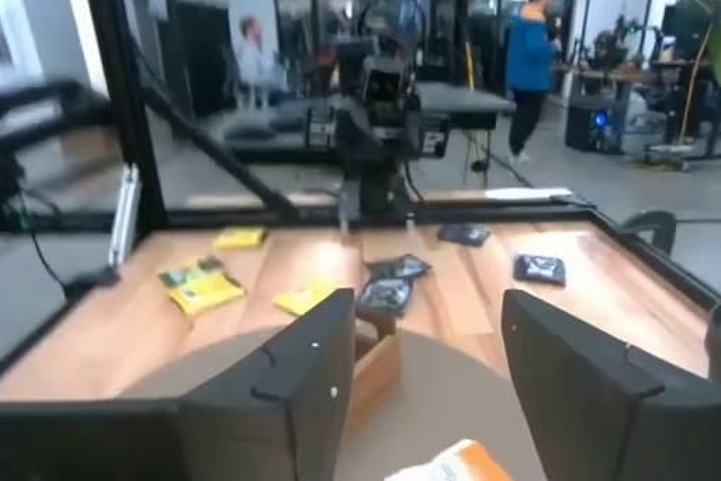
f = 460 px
The sideways correction needed to align the end effector with the yellow sachet located at (x=300, y=300) is 4.6 inches to the left.
The yellow sachet located at (x=300, y=300) lies ahead of the gripper tips, along the gripper axis, by 14.8 inches.
